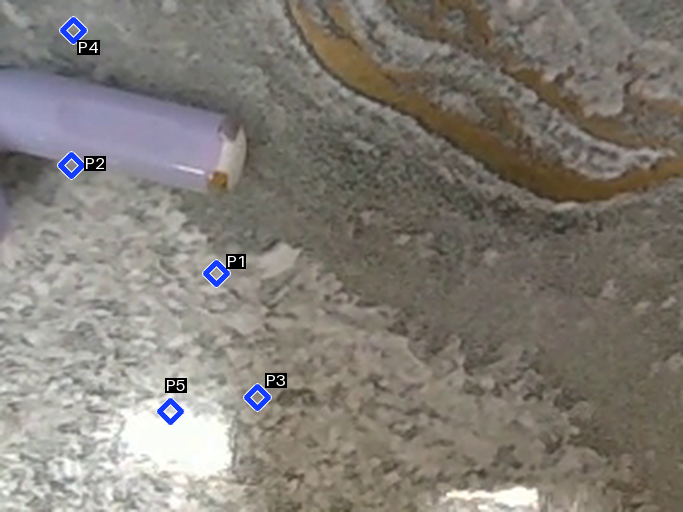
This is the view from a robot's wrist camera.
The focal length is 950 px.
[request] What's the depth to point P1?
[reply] 82 mm
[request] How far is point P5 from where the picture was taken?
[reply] 88 mm
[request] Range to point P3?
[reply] 86 mm
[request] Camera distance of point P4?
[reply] 76 mm
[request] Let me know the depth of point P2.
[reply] 81 mm
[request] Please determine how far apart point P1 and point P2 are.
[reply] 14 mm
